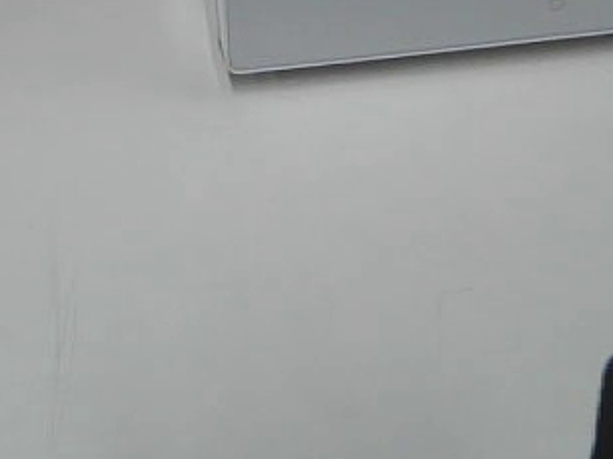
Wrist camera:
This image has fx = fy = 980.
Checking: how far is the surface at (32, 46) from the surface at (336, 42) (meters)? Answer in JSON.
Answer: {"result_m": 0.179}
Compute the norm of the vector from the surface at (368, 364) to the surface at (42, 154). Report lengths in meters. Answer in JSON.
Answer: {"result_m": 0.205}
The surface at (32, 46) or the surface at (368, 364): which one is nearer the camera? Answer in JSON.
Answer: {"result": "surface at (368, 364)"}
